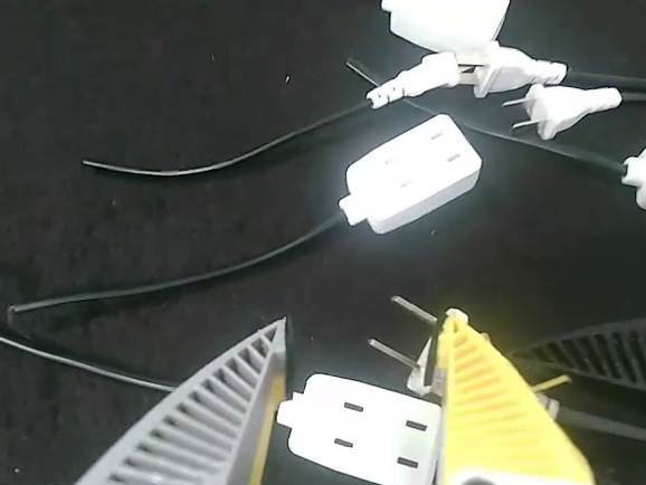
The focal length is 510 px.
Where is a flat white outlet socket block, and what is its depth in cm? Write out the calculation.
Pixel: (358, 429)
Edges: (347, 474), (374, 385)
Apparent span = √((374 - 347)² + (474 - 385)²) = 93 px
Real span ≈ 2.9 cm
Depth = focal length · real span / apparent span = 510 · 2.9 / 93 = 15.9 cm
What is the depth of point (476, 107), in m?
0.23
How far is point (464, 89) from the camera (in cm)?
23.6
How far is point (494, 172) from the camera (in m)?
0.22
